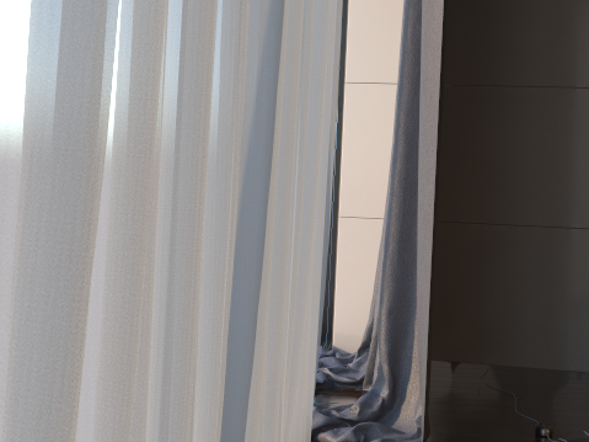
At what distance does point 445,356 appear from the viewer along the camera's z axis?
5.46 meters

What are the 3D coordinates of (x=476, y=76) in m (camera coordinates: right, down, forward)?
(0.91, -0.72, 5.37)

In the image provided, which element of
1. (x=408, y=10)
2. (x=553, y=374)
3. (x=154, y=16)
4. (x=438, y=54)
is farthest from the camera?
(x=553, y=374)

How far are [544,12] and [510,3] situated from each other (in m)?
0.18

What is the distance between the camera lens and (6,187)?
85 centimetres

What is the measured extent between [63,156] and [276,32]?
3.76 ft

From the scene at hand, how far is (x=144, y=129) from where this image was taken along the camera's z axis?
3.61 ft

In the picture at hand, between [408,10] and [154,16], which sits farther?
[408,10]

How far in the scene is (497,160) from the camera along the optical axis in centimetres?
535

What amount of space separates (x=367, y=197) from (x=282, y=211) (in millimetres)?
3163

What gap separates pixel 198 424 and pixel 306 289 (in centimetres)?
143

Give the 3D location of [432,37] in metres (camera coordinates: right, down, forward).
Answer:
(0.44, -0.60, 3.47)

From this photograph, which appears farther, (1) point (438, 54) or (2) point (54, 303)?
(1) point (438, 54)

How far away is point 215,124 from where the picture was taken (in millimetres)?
1605

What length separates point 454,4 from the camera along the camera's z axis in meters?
5.41

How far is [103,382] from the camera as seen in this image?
109cm

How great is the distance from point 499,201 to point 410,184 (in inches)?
64.2

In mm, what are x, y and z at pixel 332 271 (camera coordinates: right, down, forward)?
(203, 263, 5763)

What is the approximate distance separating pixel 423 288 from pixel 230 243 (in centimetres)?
194

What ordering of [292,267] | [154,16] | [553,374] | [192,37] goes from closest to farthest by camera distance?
1. [154,16]
2. [192,37]
3. [292,267]
4. [553,374]

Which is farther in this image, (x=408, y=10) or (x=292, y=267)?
(x=408, y=10)

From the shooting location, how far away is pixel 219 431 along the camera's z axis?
5.45 ft

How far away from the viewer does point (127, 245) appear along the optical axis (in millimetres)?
1094
